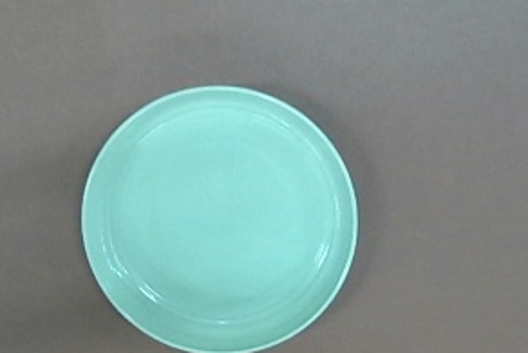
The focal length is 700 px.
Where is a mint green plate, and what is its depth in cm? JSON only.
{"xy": [219, 216], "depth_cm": 52.2}
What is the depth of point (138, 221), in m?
0.522
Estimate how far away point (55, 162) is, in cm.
51.4
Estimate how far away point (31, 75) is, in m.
0.498
